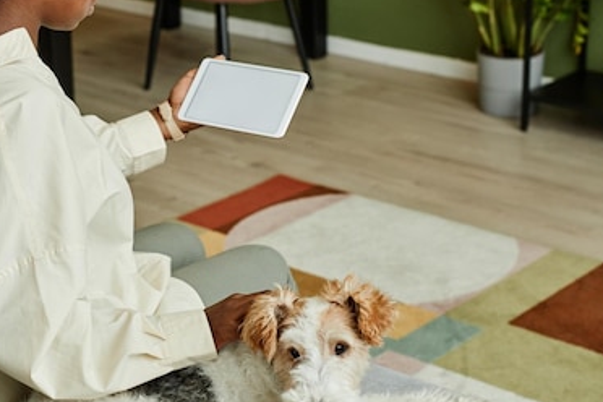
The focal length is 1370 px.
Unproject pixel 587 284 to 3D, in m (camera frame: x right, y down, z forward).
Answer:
(0.66, 0.19, 3.22)

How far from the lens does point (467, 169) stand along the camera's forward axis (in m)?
4.01

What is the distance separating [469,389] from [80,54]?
293 centimetres

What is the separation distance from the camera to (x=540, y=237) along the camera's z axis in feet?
11.5

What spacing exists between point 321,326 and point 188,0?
14.3 feet

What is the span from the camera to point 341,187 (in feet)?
12.7

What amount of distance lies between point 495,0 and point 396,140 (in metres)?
0.68

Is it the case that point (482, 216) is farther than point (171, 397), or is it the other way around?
point (482, 216)

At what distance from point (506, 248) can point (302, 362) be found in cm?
203

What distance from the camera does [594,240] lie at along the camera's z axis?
349 centimetres

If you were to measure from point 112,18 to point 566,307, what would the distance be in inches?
125

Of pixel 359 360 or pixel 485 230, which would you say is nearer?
pixel 359 360

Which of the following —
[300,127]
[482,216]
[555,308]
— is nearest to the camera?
[555,308]

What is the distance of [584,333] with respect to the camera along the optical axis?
2984mm

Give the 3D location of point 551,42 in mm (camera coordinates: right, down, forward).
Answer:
(832, -526, 4598)

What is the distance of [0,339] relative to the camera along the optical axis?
141 cm

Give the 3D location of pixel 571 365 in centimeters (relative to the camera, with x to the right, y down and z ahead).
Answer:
(55, 33, 285)

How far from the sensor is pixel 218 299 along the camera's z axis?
1939 millimetres

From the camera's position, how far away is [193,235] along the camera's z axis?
2203mm

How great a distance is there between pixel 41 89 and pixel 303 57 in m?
3.34

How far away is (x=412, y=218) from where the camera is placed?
11.8 ft

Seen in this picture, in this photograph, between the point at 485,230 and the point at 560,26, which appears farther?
the point at 560,26

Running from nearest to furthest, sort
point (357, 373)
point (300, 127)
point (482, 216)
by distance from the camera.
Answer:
1. point (357, 373)
2. point (482, 216)
3. point (300, 127)
